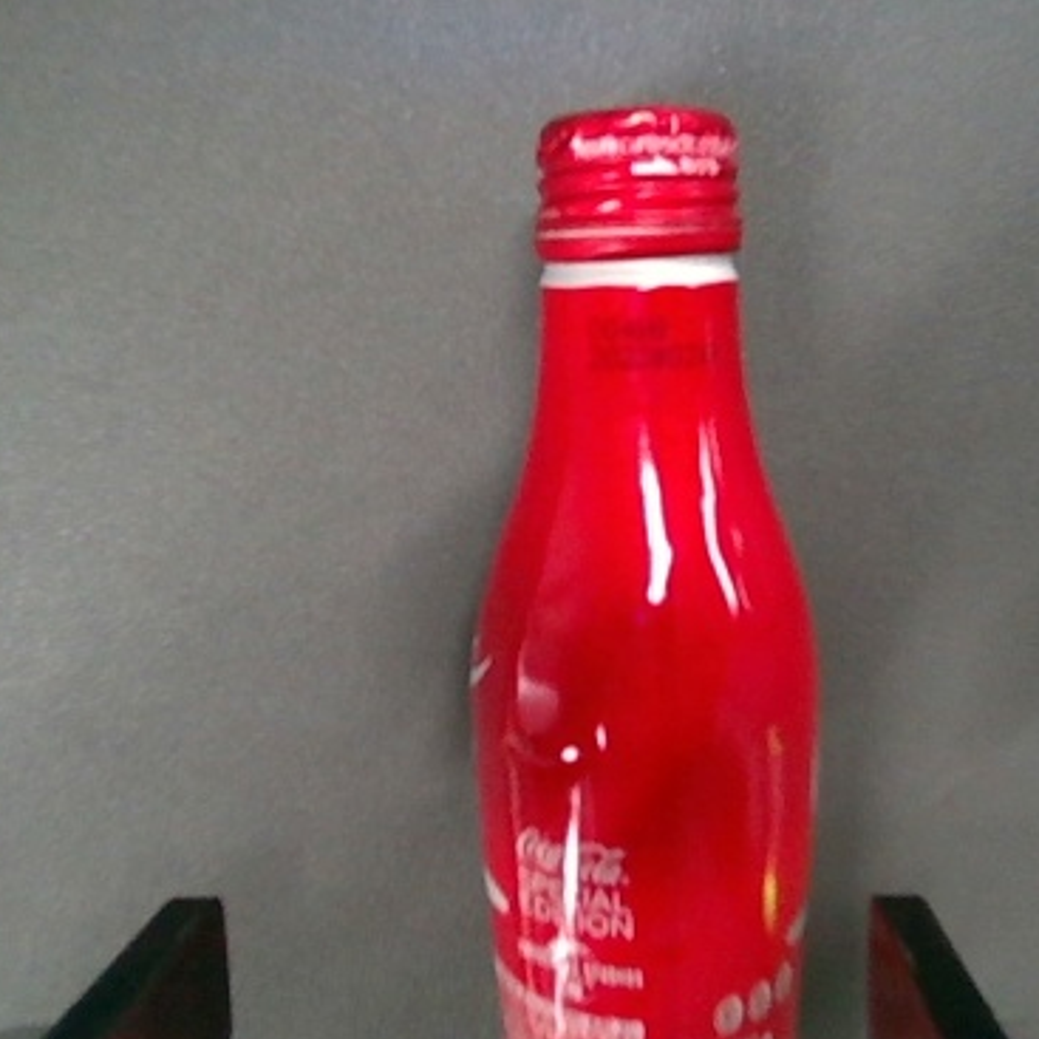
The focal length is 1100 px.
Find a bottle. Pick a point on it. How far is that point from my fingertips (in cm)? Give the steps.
Where the fingertips would meet: pixel (536, 917), depth: about 15.5 cm
Bottle: pixel (644, 666), depth: about 14.5 cm
Ahead = object depth - fingertip depth = 14.5 - 15.5 = -1.0 cm
Right of the fingertips: about 1.5 cm
Down from the fingertips: about -3.7 cm
Distance = sqrt(ahead^2 + right^2 + down^2) = sqrt((-1.0)^2 + 1.5^2 + (-3.7)^2) = 4.1 cm
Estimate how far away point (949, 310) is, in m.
0.179
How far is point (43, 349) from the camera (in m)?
0.171
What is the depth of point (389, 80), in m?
0.165
